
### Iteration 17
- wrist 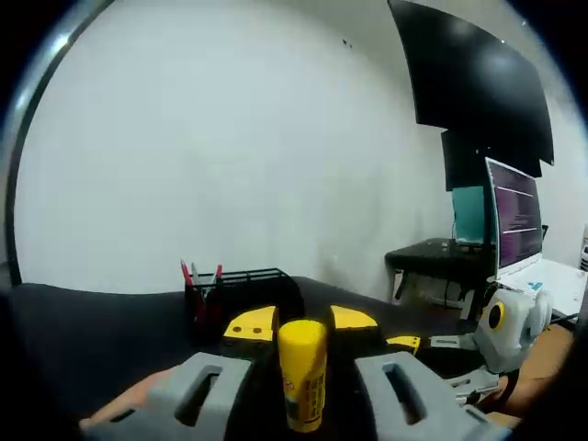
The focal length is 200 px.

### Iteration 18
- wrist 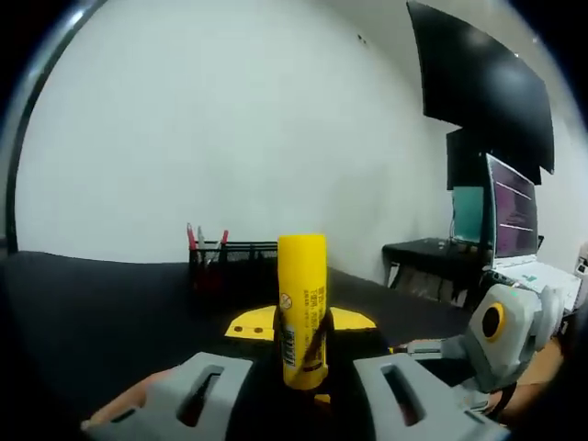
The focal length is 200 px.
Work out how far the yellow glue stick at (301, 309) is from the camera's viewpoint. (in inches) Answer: 3.9 inches.
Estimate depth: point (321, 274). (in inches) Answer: 4.2 inches.
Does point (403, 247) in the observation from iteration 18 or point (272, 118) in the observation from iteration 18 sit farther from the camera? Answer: Point (403, 247) in the observation from iteration 18.
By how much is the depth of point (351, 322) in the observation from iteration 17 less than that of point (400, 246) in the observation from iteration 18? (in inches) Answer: 41.8 inches.
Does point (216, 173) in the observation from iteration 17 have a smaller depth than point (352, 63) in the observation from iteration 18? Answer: Yes.
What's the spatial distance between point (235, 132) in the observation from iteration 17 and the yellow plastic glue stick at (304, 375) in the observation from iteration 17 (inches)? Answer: 26.5 inches.
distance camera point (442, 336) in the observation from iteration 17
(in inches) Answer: 5.7 inches.
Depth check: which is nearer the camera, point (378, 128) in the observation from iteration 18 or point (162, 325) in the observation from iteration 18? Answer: Point (162, 325) in the observation from iteration 18.
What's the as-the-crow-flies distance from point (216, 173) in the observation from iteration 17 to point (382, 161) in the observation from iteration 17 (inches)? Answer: 37.7 inches.
